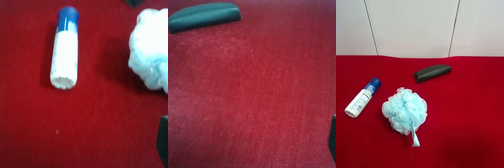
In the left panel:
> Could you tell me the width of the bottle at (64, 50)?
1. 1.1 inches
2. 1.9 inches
2. 1.9 inches
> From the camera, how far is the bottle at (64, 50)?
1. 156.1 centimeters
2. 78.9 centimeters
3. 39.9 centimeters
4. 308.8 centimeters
3. 39.9 centimeters
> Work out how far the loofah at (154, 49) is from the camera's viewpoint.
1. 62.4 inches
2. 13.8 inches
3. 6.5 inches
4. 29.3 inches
2. 13.8 inches
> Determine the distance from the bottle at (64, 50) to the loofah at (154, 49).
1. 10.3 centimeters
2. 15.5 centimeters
2. 15.5 centimeters
